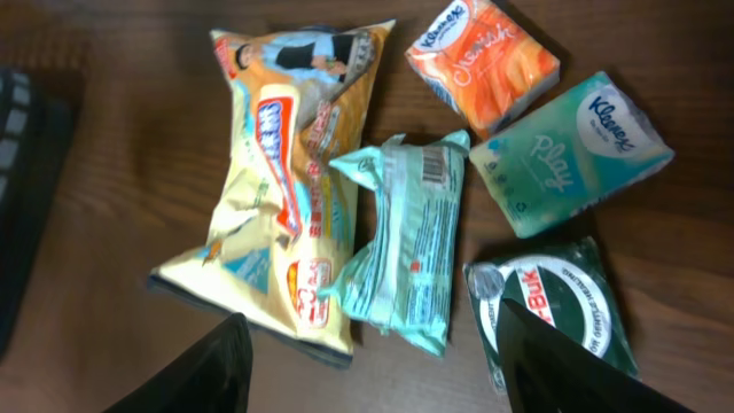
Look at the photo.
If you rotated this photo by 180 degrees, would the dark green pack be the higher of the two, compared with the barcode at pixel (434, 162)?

Yes.

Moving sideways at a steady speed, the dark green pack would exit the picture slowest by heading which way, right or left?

Left.

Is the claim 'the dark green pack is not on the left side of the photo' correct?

Yes.

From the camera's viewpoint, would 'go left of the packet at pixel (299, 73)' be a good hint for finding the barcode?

No.

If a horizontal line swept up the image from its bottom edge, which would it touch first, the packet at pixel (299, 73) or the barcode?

The barcode.

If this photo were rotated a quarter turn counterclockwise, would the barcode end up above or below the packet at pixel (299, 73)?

Above.

